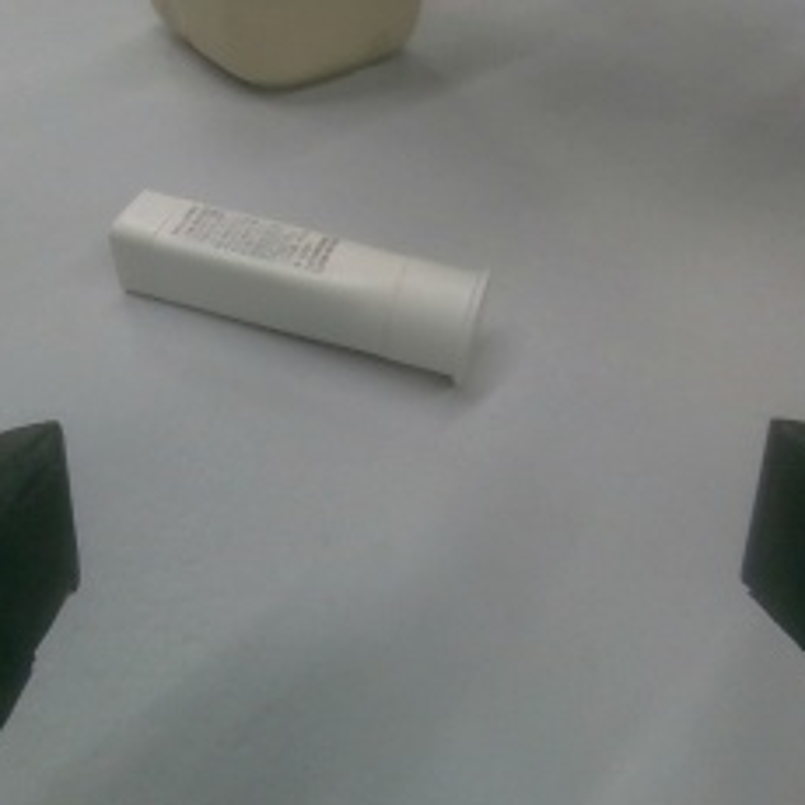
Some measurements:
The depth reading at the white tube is 17 cm.
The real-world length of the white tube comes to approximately 9 cm.
